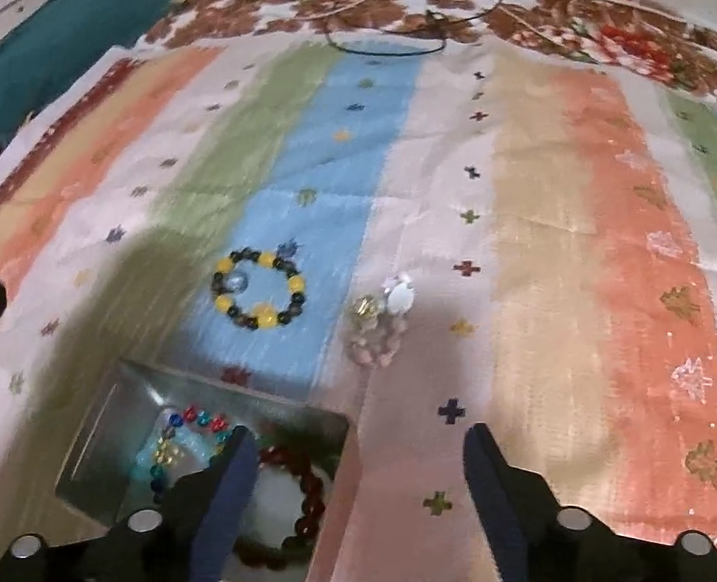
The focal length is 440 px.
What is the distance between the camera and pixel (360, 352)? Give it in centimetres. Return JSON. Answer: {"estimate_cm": 27.7}
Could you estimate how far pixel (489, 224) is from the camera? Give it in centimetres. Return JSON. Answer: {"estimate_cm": 34.1}
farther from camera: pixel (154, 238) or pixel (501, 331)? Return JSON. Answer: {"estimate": "pixel (154, 238)"}
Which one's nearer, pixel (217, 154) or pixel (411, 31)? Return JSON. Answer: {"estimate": "pixel (217, 154)"}
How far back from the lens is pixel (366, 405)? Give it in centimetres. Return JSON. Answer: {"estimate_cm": 25.7}
